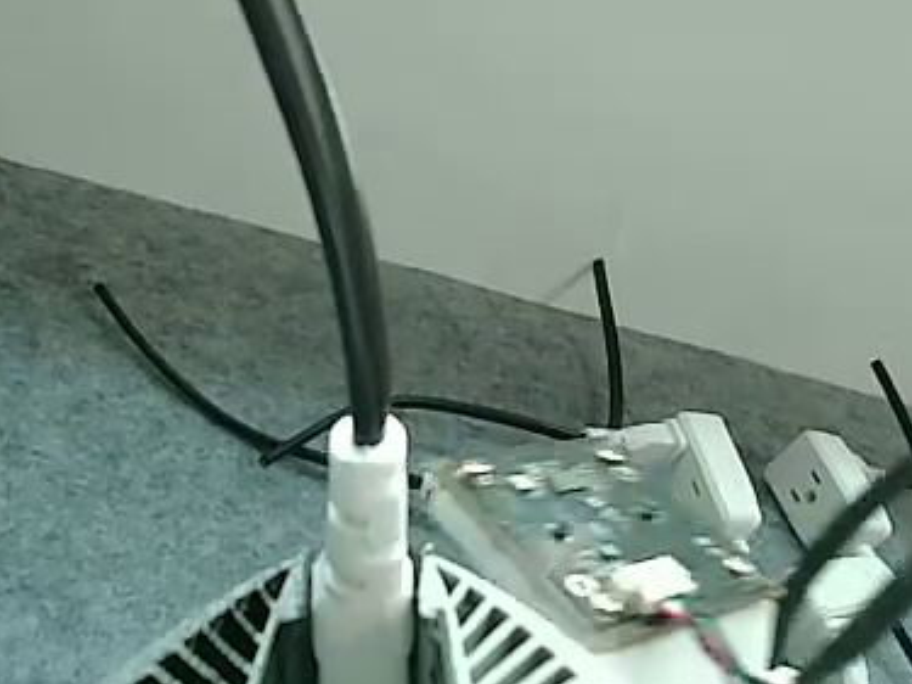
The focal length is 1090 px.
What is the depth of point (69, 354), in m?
0.346
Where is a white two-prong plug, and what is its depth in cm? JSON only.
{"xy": [363, 680], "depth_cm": 12.9}
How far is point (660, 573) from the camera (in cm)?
14.7
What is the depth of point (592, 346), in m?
0.469
